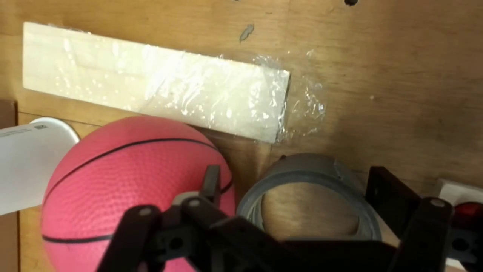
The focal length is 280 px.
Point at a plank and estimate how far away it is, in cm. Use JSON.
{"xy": [151, 82], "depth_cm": 20.9}
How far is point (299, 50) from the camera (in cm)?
19.9
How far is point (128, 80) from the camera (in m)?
0.213
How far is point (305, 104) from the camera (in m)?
0.204
